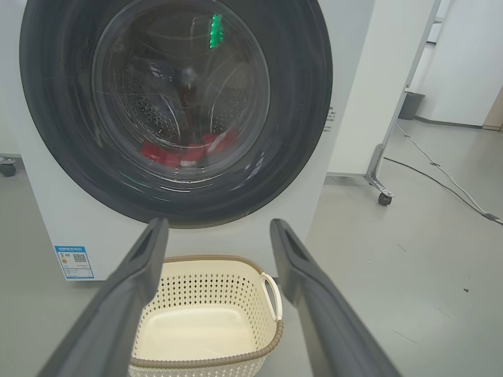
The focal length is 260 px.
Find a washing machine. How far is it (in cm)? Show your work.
Pixel: (175, 96)
Edge pixels: (17, 140), (334, 140)
Size in the image = 334 - 17 = 317 px
Actual size ≈ 55.8 cm
Depth = focal length · actual size / size in the image = 260 · 55.8 / 317 = 45.8 cm
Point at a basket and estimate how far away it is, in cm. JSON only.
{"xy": [210, 329], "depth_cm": 53.9}
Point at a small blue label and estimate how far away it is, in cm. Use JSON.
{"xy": [73, 257], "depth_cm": 56.4}
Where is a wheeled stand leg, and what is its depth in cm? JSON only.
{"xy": [371, 177], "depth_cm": 116.1}
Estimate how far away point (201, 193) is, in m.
0.468
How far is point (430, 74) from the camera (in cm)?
238.5
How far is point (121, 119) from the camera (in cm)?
45.8
